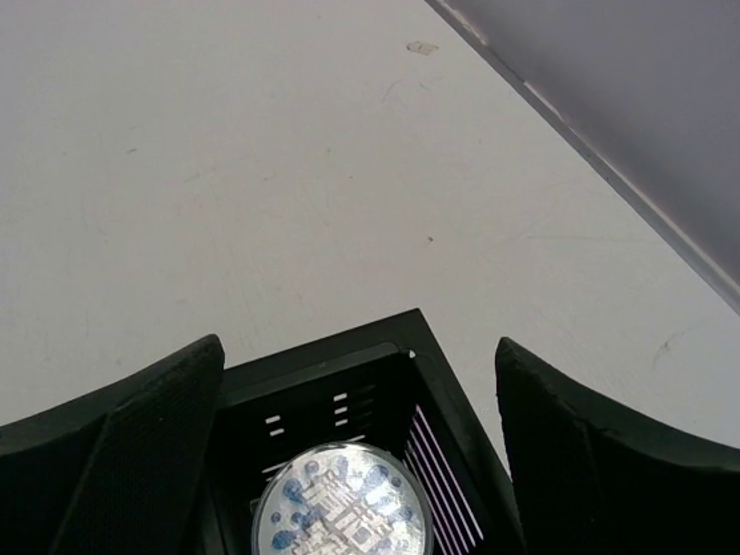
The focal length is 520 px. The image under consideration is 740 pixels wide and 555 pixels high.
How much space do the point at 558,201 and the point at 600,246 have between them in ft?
0.171

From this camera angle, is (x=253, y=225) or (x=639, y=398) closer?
(x=639, y=398)

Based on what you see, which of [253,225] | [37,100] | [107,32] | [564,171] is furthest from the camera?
[107,32]

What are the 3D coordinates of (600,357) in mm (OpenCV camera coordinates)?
(150, 52, 333)

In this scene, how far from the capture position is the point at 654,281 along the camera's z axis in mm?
371

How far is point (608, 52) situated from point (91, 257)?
0.445 metres

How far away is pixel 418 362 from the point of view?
0.180 meters

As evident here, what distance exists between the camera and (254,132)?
0.457 meters

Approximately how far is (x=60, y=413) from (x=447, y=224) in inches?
13.14

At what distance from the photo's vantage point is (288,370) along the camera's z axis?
17.8 centimetres

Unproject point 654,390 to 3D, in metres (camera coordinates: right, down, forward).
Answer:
(0.178, 0.071, 0.319)

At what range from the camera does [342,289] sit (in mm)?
359

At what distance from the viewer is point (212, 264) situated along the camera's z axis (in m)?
0.368

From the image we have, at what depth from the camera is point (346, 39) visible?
0.554 meters

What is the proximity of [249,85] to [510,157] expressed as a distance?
25.3cm

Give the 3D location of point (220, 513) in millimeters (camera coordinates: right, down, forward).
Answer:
(-45, 71, 156)

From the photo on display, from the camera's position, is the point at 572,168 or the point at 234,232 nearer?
the point at 234,232

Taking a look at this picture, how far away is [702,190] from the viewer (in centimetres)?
40.1

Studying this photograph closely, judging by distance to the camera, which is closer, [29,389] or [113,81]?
[29,389]

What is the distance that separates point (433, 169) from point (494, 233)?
0.267 ft

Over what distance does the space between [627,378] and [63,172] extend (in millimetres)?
446

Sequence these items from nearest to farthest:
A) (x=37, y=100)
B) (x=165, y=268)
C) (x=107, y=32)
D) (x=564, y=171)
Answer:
(x=165, y=268) < (x=564, y=171) < (x=37, y=100) < (x=107, y=32)

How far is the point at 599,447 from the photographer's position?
77 mm
